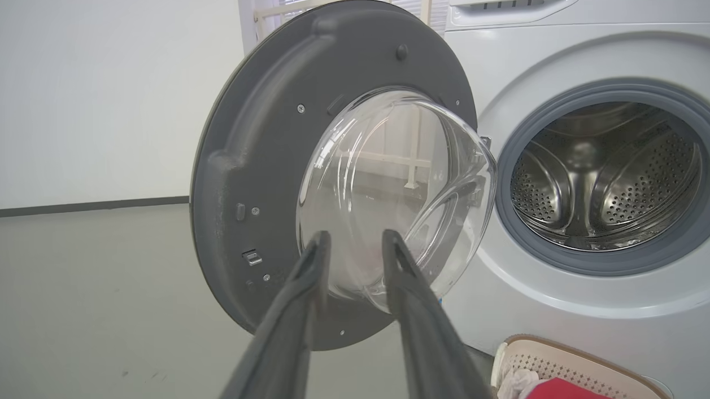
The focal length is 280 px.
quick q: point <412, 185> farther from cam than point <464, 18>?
No.
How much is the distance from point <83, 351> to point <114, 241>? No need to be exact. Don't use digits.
Seventy-two centimetres.
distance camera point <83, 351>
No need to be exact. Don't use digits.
Sixty-eight centimetres.
